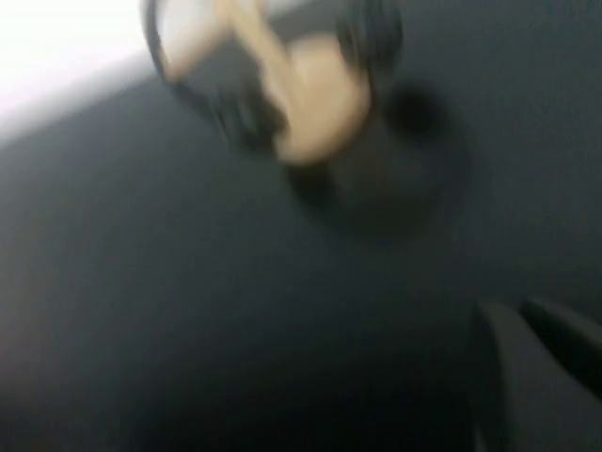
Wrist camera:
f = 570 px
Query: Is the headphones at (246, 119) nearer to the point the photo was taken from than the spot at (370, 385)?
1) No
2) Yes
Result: 1
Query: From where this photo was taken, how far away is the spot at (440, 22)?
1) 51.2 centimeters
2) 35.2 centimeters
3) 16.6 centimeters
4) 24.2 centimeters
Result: 1
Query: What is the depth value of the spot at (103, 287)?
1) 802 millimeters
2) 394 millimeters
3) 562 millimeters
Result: 3
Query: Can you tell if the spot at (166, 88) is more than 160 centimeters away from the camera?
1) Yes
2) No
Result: 2
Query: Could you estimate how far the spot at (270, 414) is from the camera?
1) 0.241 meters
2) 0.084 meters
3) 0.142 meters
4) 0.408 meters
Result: 4
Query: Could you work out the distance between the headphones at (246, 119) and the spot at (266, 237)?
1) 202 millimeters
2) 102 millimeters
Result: 2
